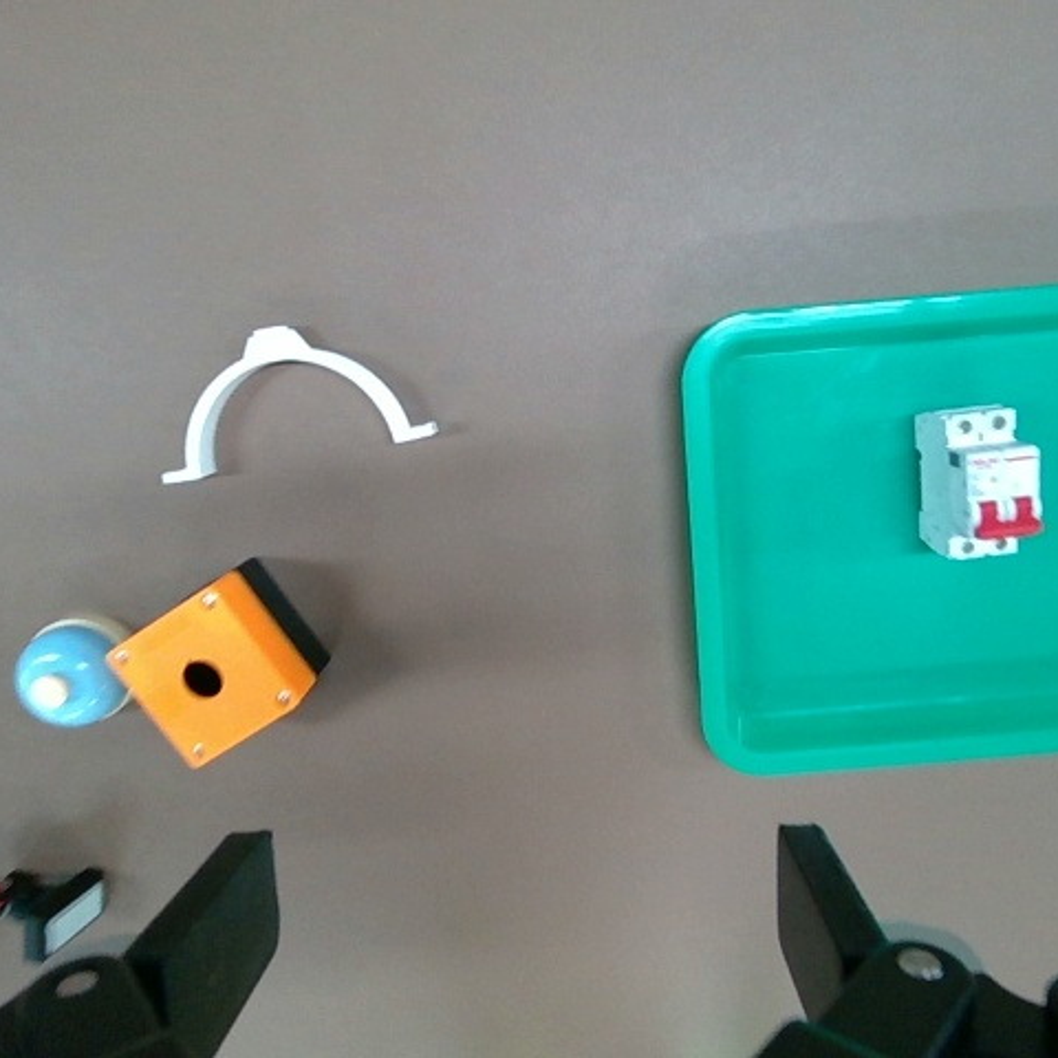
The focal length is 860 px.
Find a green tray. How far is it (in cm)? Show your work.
Location: (858, 649)
Opposite edges: (975, 294), (1013, 753)
Size in pixels = sqrt((1013 - 975)^2 + (753 - 294)^2) = 461 px
Physical size: about 26.3 cm
Distance = focal length * physical size / size in pixels = 860 * 26.3 / 461 = 49.1 cm
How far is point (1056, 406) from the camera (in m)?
0.472
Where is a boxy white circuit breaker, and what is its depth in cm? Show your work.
Location: (981, 505)
Opposite edges: (975, 408), (982, 556)
Size in pixels = sqrt((982 - 975)^2 + (556 - 408)^2) = 148 px
Physical size: about 7.7 cm
Distance = focal length * physical size / size in pixels = 860 * 7.7 / 148 = 44.7 cm
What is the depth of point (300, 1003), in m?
0.566
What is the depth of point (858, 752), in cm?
49.6
